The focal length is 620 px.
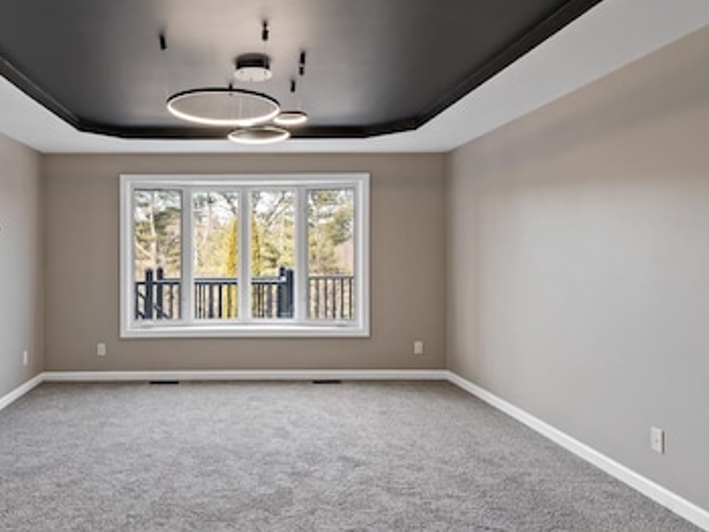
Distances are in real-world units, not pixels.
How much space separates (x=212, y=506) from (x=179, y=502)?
0.60 feet

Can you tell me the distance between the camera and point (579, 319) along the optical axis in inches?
170

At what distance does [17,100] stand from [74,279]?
2391 millimetres

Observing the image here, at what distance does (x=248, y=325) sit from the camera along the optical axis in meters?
6.44

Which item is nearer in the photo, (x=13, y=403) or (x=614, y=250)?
(x=614, y=250)

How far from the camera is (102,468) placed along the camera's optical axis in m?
3.55

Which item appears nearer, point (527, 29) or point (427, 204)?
point (527, 29)

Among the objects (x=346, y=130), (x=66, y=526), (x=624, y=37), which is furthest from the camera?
(x=346, y=130)

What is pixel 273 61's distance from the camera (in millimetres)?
3745

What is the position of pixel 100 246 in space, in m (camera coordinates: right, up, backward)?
(-2.59, 0.20, -5.91)

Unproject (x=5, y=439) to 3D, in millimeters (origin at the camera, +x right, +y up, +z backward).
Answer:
(-2455, -1227, -3954)

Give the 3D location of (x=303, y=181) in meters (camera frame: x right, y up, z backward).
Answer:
(-0.56, 0.88, -6.42)

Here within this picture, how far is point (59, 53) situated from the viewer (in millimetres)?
3380

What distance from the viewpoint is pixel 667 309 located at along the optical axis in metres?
3.56

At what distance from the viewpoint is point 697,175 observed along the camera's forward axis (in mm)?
3371

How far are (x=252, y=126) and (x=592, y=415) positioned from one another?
3033 mm

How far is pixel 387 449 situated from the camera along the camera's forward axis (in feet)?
13.9

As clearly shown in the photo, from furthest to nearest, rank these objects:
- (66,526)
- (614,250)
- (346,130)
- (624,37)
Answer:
(346,130) → (614,250) → (624,37) → (66,526)

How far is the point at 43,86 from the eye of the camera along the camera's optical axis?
3.98 meters

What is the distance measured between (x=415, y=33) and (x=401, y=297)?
11.3 feet

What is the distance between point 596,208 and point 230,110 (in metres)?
2.34

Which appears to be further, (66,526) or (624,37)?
(624,37)

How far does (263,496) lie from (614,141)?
9.49 feet
